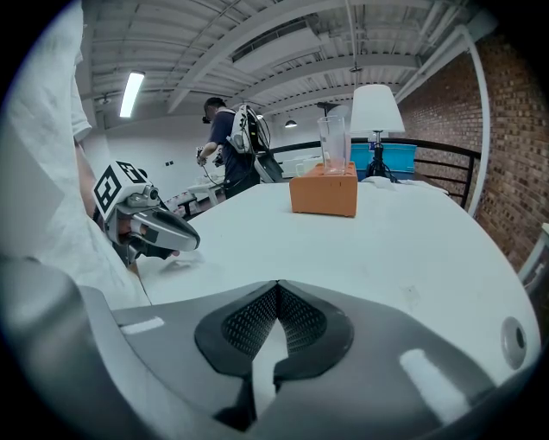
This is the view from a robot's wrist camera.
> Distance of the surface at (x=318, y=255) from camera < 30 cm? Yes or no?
Yes
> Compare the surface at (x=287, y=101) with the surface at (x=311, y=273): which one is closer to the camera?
The surface at (x=311, y=273)
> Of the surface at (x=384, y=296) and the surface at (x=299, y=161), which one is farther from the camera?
The surface at (x=299, y=161)
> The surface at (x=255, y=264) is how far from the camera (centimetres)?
19.0 cm
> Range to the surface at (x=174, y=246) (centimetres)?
16.7 cm
